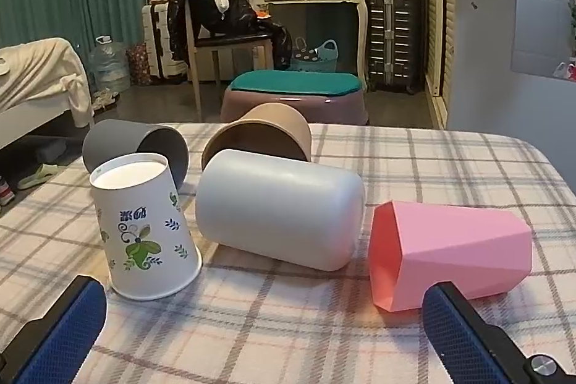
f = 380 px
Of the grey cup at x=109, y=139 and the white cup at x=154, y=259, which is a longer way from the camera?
The grey cup.
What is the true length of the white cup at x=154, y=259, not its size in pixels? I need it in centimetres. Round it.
Approximately 10 cm.
